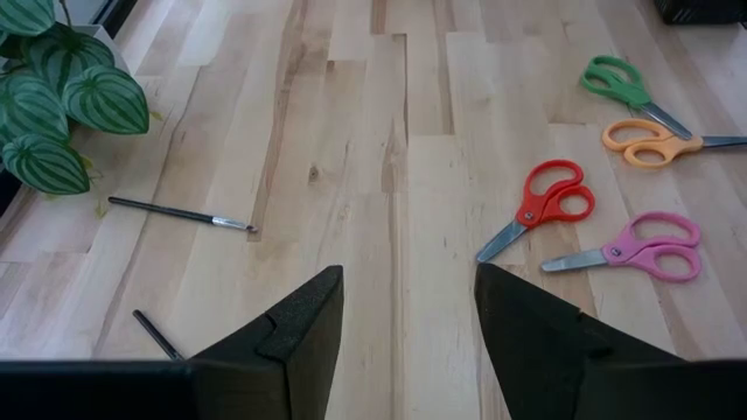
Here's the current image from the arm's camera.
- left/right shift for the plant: 26.8 cm to the left
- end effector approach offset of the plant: 22.8 cm
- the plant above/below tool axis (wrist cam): 5.2 cm up
